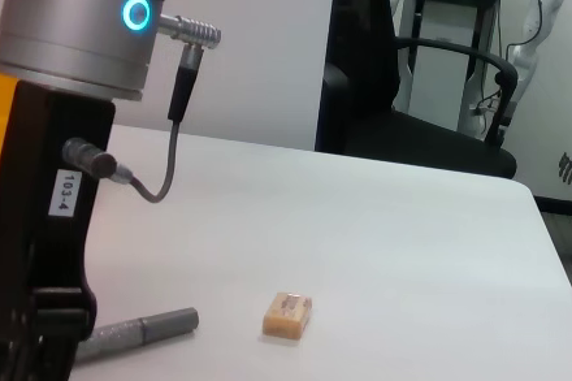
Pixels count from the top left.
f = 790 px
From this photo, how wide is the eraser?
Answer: 2.4 centimetres
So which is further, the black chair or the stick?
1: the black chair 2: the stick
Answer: 1: the black chair
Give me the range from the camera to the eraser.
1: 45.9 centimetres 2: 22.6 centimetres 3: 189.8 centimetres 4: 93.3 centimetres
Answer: 1: 45.9 centimetres
